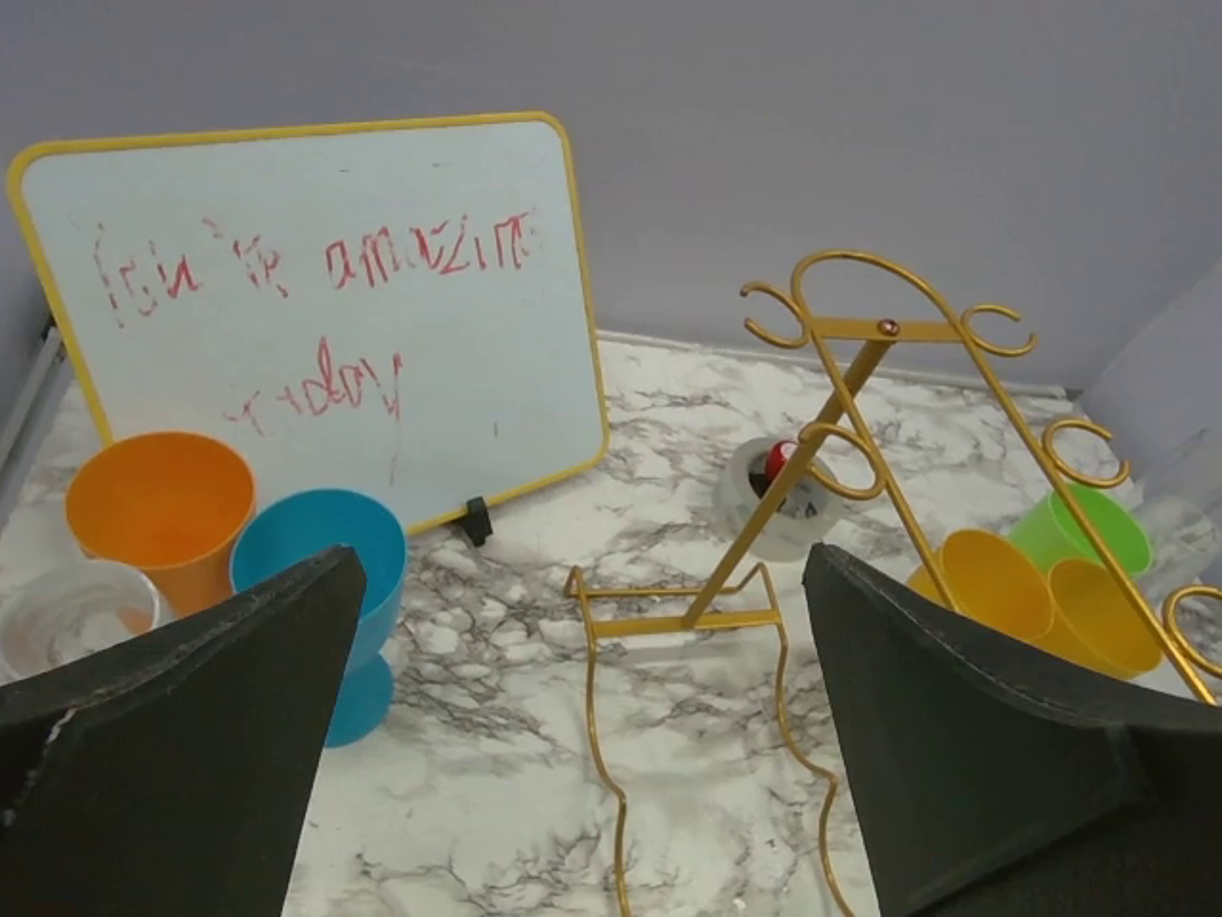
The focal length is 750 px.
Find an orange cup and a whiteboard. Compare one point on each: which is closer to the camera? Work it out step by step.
Orange cup: pixel (159, 505), depth ≈ 40.1 cm
Whiteboard: pixel (346, 300), depth ≈ 49.1 cm
Compare the depths: 40.1 < 49.1
Closer to the camera: orange cup
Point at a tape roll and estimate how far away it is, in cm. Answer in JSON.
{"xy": [808, 514], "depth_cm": 67.9}
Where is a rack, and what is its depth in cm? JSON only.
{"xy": [881, 335], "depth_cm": 31.9}
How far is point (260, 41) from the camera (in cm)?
53.8
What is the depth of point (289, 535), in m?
0.393
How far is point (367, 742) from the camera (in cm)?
47.5
